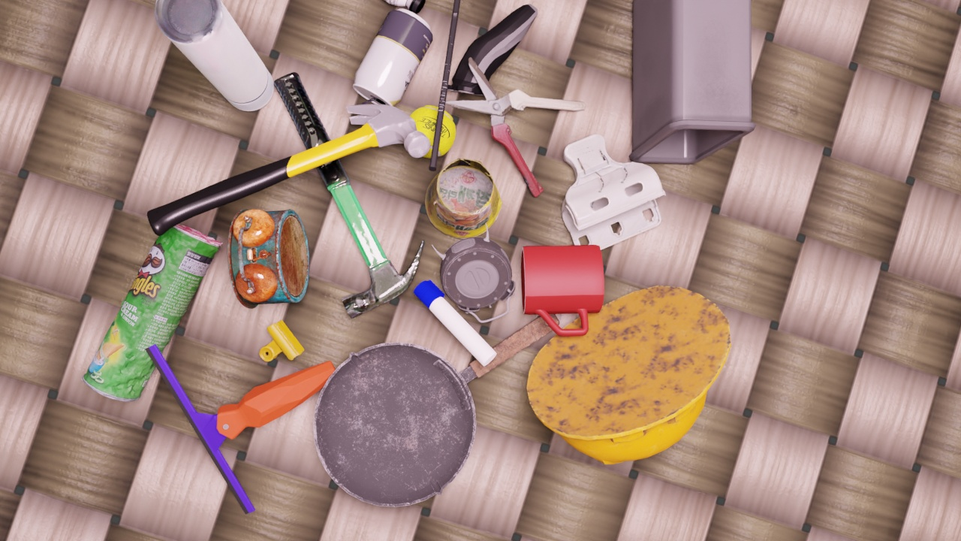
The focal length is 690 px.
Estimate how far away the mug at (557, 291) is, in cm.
86.9
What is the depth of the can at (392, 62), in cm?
88.1
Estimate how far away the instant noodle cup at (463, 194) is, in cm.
86.1
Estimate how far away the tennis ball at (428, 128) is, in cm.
88.2
